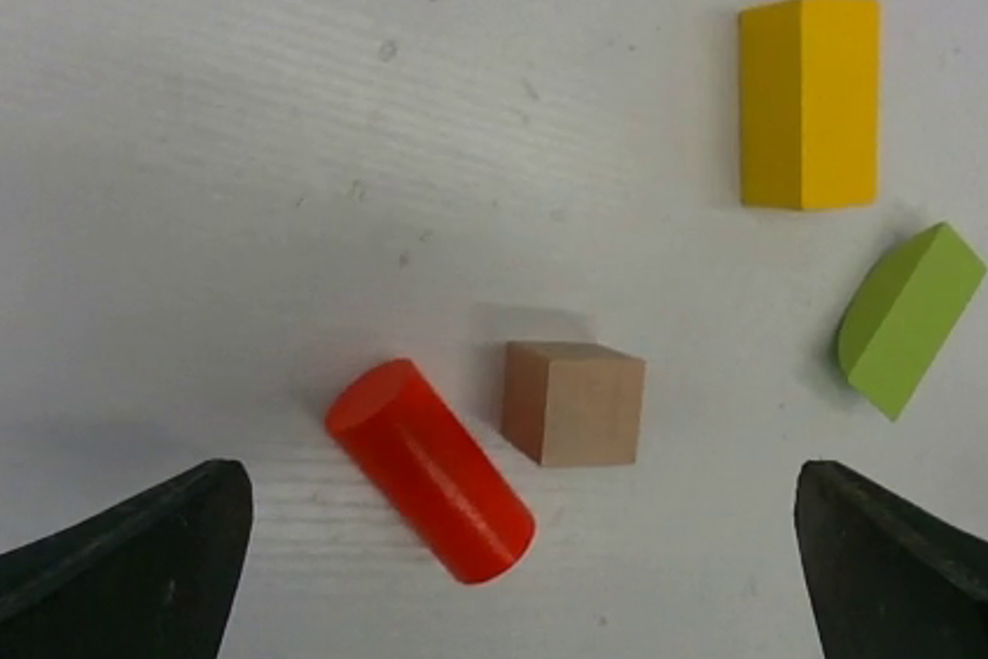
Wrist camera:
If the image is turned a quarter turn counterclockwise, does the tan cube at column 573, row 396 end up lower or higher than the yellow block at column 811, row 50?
Lower
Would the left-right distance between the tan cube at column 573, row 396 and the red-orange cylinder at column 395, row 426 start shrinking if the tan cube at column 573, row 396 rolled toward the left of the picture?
Yes
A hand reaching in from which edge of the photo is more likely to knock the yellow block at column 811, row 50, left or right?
Right
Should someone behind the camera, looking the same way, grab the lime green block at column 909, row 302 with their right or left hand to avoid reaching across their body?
Right
